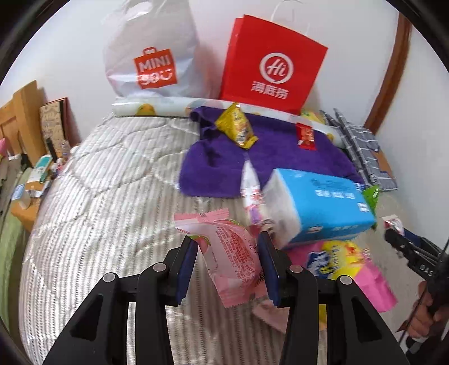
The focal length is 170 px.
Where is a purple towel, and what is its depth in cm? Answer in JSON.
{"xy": [201, 166], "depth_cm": 20.1}
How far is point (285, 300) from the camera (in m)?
0.061
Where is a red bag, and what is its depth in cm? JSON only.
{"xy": [273, 63], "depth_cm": 32.2}
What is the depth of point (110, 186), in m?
0.195
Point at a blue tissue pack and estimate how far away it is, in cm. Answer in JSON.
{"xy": [311, 207], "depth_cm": 16.3}
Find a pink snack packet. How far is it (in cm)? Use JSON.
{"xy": [228, 248], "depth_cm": 9.6}
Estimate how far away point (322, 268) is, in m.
0.120
